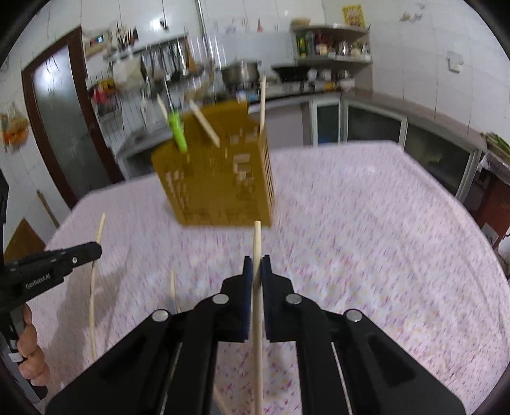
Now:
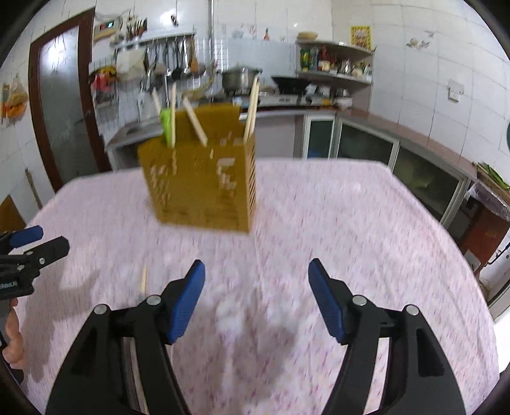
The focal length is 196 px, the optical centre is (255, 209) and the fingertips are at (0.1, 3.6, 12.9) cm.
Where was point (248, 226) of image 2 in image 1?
[270, 219]
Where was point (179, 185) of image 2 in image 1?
[197, 187]
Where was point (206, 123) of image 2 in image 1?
[216, 122]
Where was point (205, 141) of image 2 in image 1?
[217, 141]
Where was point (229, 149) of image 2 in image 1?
[242, 146]
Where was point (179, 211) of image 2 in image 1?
[199, 212]
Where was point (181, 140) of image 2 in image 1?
[193, 143]
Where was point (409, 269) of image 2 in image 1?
[430, 248]
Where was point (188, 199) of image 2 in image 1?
[207, 200]
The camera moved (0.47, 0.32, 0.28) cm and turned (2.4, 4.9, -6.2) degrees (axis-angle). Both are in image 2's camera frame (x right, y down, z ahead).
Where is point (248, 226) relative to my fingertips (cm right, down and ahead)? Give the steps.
Match in image 1: (270, 219)
Lens distortion: small
With the camera's turn undone = (270, 219) rotated by (-2.4, -4.9, 6.2) degrees = (252, 228)
Disparity in x = 252 - 248 = 4 px, too small to triangulate
Depth by eye ≈ 27.4 cm
Right of the camera = (x - centre x) · depth / focal length = (248 - 255) · 27.4 / 196 = -1.0 cm
Down from the camera = (y - centre y) · depth / focal length = (226 - 209) · 27.4 / 196 = 2.4 cm
From the fingertips = (right, down, depth) - fingertips = (-1.0, 2.4, 27.4) - (0.1, 3.6, 12.9) = (-1.1, -1.2, 14.5) cm
If I closed now, would that point be between the fingertips? no
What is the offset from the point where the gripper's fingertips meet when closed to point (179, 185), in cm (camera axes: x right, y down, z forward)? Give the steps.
Match in image 1: (197, 187)
Lens distortion: small
With the camera's turn undone = (197, 187) rotated by (-2.4, -4.9, 6.2) degrees = (181, 188)
Disparity in y = 188 - 185 = 3 px, too small to triangulate
Depth by eye ≈ 25.1 cm
Right of the camera ≈ -10.3 cm
Down from the camera ≈ -3.2 cm
From the fingertips = (right, down, depth) - fingertips = (-10.3, -3.2, 25.1) - (0.1, 3.6, 12.9) = (-10.4, -6.8, 12.2) cm
If I closed now, would that point be between the fingertips? no
